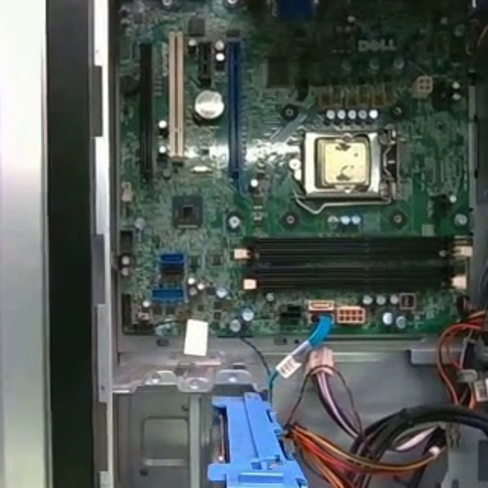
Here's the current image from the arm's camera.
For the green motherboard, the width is 245 mm.
